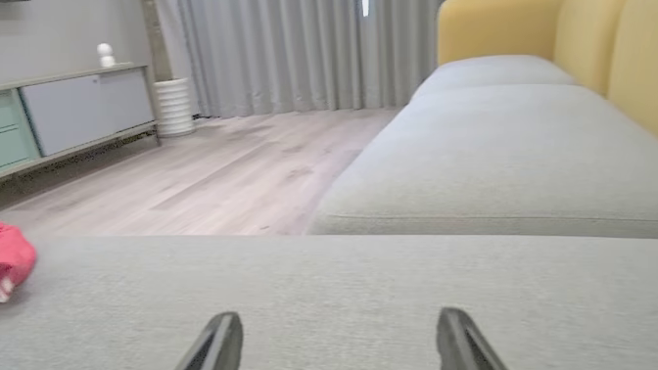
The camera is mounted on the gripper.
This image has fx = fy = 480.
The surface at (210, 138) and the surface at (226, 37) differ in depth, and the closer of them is the surface at (210, 138).
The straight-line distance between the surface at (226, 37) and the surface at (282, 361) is 4.1 meters.
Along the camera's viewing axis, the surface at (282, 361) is 0.3 meters out.
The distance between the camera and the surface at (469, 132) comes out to 0.9 meters.
